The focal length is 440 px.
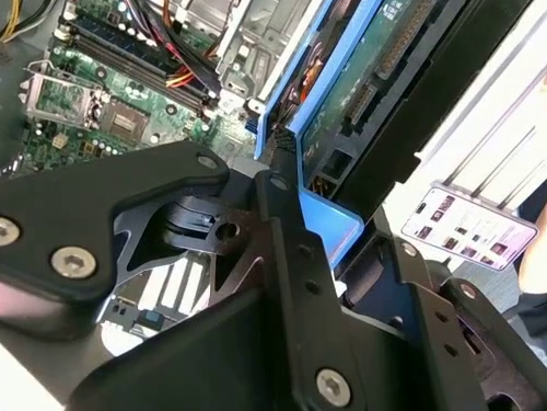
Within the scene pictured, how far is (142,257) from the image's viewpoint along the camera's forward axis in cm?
10.2

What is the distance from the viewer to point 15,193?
0.073 metres

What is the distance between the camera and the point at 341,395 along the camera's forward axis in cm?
6.3

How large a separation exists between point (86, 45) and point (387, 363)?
42.4 centimetres

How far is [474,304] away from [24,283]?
0.100m

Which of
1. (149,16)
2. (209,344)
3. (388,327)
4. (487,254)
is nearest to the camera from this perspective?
(209,344)

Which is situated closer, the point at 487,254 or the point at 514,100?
the point at 514,100

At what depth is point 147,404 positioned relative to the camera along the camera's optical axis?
56 mm

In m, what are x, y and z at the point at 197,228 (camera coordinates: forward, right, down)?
(0.109, -0.019, 0.006)

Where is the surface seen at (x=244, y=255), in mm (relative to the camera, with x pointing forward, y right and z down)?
(102, -7, 12)

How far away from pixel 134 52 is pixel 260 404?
40.1cm

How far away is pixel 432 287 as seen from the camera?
0.112 m

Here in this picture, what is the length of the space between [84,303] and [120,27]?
399 mm

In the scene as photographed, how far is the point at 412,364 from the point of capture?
3.25 inches

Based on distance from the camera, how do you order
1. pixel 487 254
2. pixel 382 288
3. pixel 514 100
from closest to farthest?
pixel 382 288
pixel 514 100
pixel 487 254

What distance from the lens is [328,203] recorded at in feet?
0.432

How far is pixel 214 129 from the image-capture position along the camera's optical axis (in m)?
0.462

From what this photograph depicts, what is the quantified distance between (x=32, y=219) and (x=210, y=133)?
40.2 centimetres

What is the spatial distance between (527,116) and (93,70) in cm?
45.4

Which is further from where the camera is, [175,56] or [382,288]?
[175,56]

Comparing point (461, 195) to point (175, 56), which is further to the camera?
point (461, 195)

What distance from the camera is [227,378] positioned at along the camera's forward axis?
6.4 cm

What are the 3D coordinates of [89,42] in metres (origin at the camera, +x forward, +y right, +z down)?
(0.411, -0.173, -0.153)
